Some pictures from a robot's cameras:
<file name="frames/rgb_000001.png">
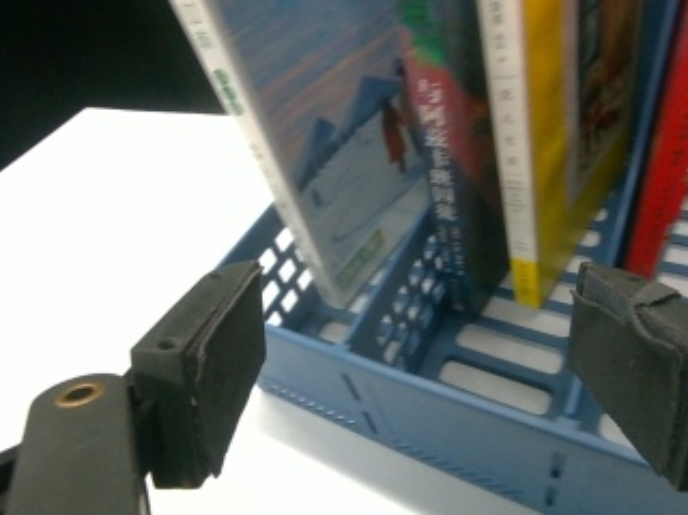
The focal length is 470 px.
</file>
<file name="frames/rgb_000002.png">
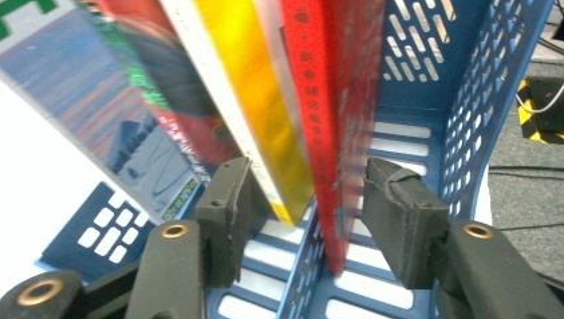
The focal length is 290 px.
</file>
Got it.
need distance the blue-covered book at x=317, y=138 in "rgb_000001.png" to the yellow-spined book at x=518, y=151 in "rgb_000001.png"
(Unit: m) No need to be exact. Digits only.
0.10
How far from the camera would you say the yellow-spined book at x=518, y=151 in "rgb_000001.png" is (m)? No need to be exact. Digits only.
0.19
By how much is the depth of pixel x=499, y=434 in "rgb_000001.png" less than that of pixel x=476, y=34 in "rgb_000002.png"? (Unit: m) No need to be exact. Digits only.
0.06
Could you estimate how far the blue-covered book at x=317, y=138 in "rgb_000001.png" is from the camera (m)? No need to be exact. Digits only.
0.24
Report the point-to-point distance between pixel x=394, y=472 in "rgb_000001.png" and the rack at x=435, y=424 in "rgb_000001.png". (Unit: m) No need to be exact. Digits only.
0.07
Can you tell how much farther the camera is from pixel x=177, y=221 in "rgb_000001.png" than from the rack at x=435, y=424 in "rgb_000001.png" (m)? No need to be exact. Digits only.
0.25
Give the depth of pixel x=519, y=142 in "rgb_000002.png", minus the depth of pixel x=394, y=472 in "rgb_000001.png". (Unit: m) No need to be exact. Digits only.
0.79
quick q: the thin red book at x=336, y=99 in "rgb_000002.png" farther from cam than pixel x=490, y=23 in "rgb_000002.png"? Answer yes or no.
No
